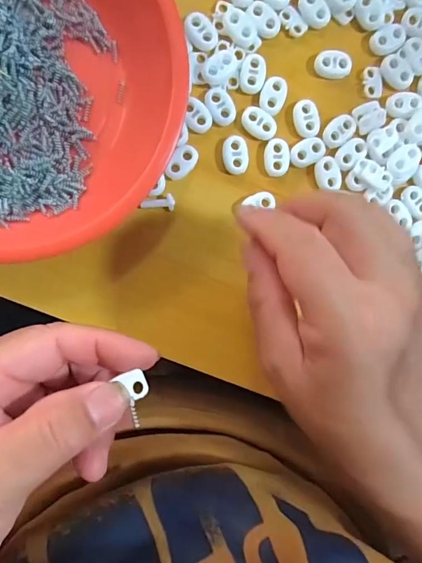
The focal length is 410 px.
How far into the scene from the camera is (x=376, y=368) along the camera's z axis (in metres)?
0.151

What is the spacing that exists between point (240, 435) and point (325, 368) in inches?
5.35

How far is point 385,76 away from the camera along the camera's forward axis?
0.252 m

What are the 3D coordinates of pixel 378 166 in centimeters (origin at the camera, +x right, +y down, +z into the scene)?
(10.2, -7.0, 24.7)

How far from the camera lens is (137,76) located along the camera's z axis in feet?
0.764

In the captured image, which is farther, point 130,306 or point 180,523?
point 130,306

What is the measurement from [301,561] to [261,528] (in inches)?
0.82

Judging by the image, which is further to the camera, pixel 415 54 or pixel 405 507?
pixel 415 54

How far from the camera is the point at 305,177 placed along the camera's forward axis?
253mm

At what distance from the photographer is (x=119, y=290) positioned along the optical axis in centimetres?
24.7

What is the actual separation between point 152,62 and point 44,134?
7.3cm

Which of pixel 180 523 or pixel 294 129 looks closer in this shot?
pixel 180 523

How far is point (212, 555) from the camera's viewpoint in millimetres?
185

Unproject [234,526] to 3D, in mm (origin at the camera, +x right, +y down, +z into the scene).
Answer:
(11, 113, 187)

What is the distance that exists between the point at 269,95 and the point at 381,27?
0.081 m

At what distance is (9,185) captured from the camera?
0.227 meters

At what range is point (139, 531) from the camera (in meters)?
0.198

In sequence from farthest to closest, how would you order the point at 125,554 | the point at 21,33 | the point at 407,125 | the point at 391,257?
the point at 407,125 → the point at 21,33 → the point at 125,554 → the point at 391,257

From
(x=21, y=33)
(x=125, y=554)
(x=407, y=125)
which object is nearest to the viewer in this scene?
(x=125, y=554)

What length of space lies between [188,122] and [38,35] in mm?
94

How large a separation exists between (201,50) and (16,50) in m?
0.103

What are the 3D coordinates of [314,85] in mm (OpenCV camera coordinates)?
(64, -122, 252)

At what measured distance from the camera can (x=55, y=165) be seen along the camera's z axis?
0.233m
